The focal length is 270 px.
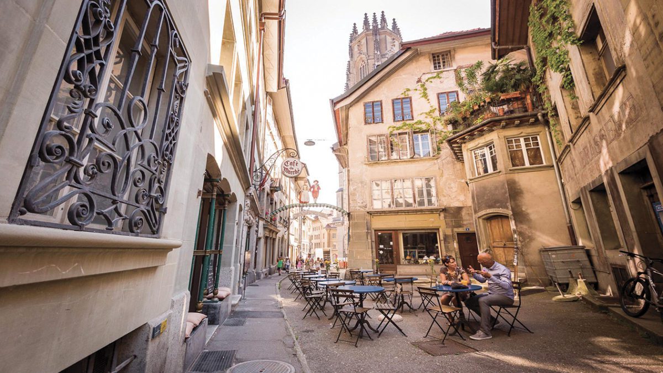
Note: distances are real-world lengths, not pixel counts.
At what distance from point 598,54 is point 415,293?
915 cm

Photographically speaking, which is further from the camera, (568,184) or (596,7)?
(568,184)

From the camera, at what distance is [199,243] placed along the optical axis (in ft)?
19.1

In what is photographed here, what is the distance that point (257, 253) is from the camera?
17.9 metres

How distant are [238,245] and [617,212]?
1003 centimetres

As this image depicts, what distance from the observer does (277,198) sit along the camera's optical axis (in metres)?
24.2

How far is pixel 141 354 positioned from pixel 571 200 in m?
13.1

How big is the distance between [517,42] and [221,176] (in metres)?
14.0

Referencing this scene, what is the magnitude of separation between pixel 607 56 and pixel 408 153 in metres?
10.8

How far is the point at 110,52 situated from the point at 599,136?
9.50 m

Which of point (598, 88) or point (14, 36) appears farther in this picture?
point (598, 88)

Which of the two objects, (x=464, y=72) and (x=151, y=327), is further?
(x=464, y=72)

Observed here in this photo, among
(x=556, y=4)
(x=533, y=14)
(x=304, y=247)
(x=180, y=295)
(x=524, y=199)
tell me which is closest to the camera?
(x=180, y=295)

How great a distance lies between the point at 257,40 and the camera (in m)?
10.2

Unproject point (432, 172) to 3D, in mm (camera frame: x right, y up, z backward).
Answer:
(6131, 835, -16453)

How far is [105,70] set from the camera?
2.05m

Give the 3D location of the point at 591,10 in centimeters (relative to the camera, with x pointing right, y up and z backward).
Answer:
(609, 411, -637)

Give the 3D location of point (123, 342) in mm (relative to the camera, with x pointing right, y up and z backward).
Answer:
(-1886, -1413, -2467)

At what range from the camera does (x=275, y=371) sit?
12.0 ft

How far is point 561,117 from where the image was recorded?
31.5ft

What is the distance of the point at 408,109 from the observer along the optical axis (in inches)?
717

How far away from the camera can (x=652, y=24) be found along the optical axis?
4430 millimetres

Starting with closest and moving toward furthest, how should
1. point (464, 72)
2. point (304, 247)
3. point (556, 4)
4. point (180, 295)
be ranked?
point (180, 295), point (556, 4), point (464, 72), point (304, 247)
